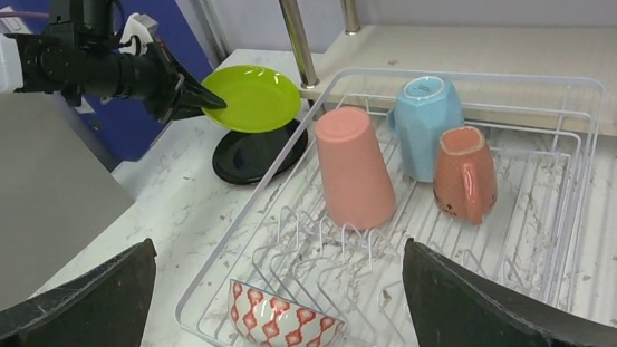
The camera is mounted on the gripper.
If the light blue cup slid sideways at a constant speed, which way, left or right, would get it out of the photo later?
left
To blur out the light blue cup for privacy, which half of the image can stay sharp, right or left?
left
